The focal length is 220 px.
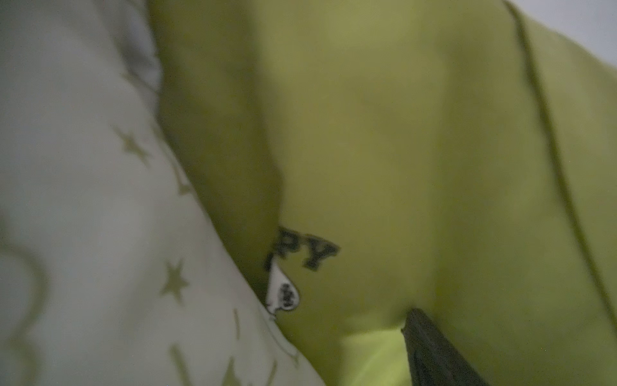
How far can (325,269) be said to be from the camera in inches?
3.75

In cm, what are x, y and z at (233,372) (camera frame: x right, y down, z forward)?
(-2.4, 4.4, 5.8)

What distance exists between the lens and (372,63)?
82 mm

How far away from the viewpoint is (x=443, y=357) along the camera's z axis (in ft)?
0.21

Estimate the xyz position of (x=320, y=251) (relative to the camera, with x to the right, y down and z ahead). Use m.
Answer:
(-0.001, 0.022, 0.095)

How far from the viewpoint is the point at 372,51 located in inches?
3.17

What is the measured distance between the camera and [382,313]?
95mm

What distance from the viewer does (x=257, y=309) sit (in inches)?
3.13

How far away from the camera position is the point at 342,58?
0.08 meters

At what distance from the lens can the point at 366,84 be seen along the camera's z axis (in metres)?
0.08

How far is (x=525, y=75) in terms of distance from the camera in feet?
0.26
